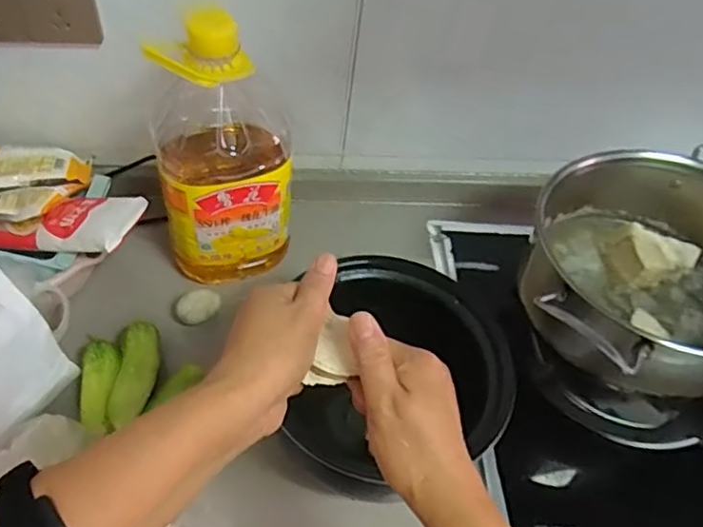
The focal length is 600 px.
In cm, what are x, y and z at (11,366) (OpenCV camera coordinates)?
(-34.6, 10.6, 56.5)

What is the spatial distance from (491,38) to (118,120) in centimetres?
49.5

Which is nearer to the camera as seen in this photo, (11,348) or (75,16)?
(11,348)

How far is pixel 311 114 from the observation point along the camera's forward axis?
0.80 metres

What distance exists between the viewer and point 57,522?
287mm

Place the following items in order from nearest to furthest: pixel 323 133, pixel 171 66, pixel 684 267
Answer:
pixel 171 66
pixel 684 267
pixel 323 133

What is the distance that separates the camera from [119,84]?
72.0 centimetres

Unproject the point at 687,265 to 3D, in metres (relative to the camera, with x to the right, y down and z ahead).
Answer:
(0.362, 0.002, 0.734)

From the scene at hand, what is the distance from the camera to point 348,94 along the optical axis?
2.586 feet

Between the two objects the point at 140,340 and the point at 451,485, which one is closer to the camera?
the point at 451,485

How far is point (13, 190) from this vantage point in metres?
0.69

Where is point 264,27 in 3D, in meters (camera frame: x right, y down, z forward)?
(-0.107, -0.287, 0.717)

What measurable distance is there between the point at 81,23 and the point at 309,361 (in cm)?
52.7

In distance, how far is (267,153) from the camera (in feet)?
2.14

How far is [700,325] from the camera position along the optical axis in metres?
0.70

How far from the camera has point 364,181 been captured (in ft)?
2.87

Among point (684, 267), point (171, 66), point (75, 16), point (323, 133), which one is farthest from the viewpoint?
point (323, 133)

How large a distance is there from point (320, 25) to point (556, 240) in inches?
15.02

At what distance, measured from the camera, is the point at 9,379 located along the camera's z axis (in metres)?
0.56

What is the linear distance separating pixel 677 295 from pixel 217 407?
1.893ft

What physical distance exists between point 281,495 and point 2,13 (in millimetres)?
621

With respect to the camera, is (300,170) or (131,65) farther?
(300,170)

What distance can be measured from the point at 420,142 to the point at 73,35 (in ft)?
1.56
